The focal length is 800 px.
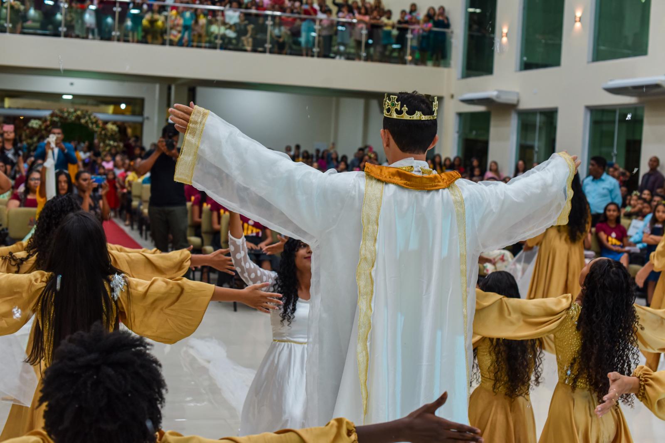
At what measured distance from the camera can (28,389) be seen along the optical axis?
3.05m

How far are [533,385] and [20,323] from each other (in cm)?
404

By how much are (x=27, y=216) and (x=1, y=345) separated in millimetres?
5508

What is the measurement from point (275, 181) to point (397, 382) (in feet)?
2.46

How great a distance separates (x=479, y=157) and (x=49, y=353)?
647 inches

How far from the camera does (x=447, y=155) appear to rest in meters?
19.5

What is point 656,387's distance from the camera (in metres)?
2.98

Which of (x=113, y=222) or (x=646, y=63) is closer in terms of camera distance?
(x=646, y=63)

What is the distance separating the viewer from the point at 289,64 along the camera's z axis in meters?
17.3

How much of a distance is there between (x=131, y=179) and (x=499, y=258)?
31.6 ft

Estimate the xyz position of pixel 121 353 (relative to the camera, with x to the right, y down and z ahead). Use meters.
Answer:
(-0.46, 0.29, 1.75)

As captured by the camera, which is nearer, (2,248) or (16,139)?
(2,248)

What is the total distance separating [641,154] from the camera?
43.6ft

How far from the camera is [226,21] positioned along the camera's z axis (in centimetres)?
1667

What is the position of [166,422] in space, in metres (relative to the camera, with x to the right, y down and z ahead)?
(-1.05, 1.26, 5.00)

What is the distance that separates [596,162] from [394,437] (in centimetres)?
931

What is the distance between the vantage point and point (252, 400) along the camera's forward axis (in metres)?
3.85

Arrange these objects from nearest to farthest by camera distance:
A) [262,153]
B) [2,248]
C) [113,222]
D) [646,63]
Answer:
[262,153]
[2,248]
[646,63]
[113,222]

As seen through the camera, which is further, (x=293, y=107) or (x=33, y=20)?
(x=293, y=107)

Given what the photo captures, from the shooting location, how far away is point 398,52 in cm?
1786

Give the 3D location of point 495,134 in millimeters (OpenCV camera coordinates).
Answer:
(3619, -1932, 17703)

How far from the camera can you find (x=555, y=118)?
1568cm

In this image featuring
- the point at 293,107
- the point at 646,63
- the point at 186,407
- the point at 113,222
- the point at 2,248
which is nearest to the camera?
the point at 2,248
